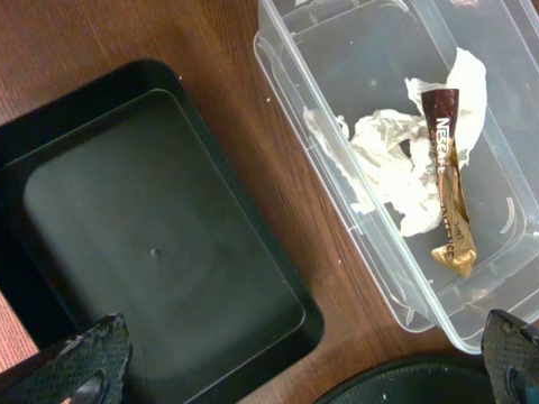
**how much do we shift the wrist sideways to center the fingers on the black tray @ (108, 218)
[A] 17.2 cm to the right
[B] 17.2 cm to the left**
B

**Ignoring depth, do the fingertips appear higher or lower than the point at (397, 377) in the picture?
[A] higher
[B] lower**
A

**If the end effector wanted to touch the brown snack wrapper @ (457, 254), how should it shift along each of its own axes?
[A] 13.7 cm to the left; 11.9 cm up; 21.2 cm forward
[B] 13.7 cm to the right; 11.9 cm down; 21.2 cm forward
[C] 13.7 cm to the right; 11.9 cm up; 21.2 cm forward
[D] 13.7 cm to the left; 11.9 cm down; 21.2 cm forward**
B

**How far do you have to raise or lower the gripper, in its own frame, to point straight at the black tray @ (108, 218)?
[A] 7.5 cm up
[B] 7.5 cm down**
B

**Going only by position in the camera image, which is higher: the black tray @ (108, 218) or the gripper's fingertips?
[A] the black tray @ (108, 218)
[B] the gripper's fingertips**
A

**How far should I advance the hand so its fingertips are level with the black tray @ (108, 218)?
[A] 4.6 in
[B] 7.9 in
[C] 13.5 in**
B

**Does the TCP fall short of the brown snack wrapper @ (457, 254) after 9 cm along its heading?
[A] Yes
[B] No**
A

